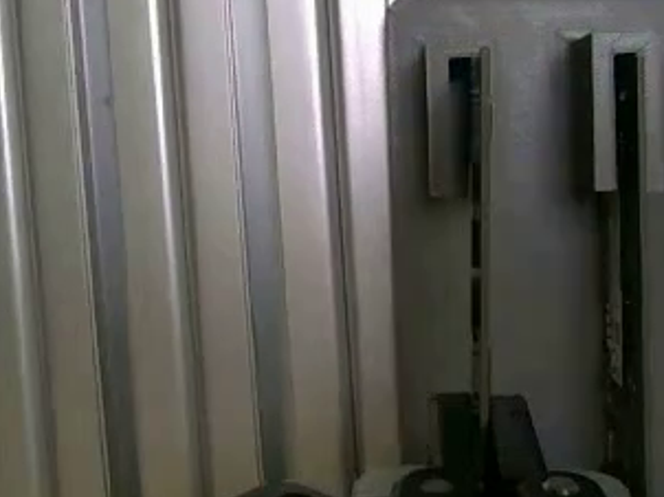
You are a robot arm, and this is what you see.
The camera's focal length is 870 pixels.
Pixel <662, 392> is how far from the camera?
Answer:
I'd say 0.210 m.
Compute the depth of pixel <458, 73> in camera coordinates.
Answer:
Maybe 0.192 m.
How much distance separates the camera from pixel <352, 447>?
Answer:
0.227 m.
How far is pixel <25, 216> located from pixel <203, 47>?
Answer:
It's about 0.064 m.
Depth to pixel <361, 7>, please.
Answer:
About 0.213 m from the camera.
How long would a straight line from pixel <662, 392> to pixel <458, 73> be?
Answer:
About 0.094 m apart.
